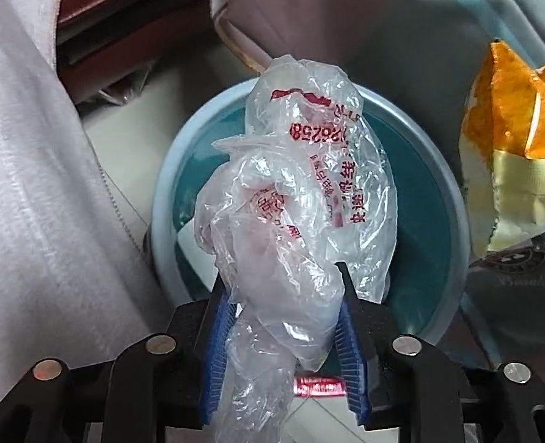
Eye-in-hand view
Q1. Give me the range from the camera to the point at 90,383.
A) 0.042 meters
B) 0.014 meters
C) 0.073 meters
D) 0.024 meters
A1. C)

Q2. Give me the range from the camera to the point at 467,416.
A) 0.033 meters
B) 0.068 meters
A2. B)

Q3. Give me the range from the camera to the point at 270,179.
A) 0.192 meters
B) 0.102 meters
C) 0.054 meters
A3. B)

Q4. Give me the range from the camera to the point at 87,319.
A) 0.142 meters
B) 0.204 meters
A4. A)

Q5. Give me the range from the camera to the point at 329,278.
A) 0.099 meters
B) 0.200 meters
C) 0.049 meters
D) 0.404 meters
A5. A)

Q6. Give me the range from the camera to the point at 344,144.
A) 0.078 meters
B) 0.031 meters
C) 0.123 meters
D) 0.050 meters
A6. C)

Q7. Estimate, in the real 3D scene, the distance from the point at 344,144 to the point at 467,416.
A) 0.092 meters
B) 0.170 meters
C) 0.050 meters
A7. A)

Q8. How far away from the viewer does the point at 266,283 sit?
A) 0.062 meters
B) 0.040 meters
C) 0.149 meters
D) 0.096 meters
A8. D)

